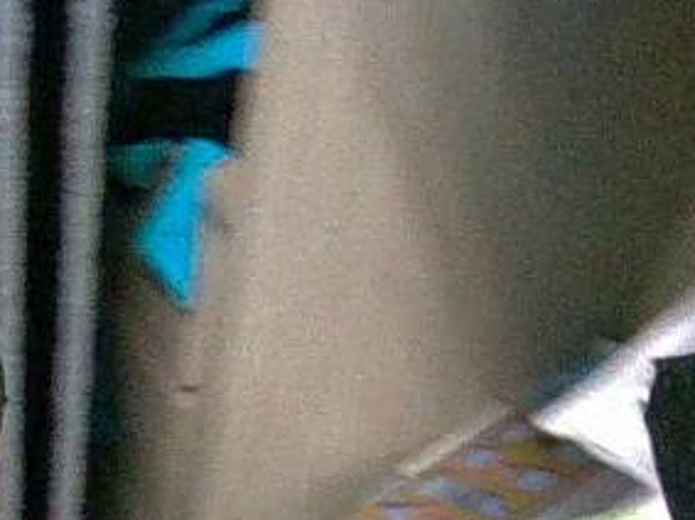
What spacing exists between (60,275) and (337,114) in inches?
6.45

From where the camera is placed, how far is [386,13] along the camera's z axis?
500 mm

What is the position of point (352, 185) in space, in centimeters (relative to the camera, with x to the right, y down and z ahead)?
(0.2, -4.0, 55.4)

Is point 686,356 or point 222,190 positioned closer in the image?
point 686,356

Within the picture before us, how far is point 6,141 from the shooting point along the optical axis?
1.395ft

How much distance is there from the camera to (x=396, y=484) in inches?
27.55

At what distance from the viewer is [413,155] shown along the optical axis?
56.5 cm

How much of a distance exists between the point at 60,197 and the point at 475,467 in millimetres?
369

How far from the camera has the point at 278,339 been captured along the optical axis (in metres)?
0.59

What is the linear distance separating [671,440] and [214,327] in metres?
0.49

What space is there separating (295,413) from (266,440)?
1.04 inches

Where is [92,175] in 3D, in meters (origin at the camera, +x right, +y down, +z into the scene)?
(-0.116, -0.038, 0.447)

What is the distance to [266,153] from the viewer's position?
51.1 cm

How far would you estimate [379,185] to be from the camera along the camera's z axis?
565 mm

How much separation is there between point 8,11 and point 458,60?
0.799ft

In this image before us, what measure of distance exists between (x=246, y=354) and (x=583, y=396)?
1.021ft

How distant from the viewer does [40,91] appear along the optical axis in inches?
16.44

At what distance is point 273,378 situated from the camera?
2.006ft

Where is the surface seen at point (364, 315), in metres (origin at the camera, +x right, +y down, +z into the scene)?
(0.010, 0.035, 0.623)
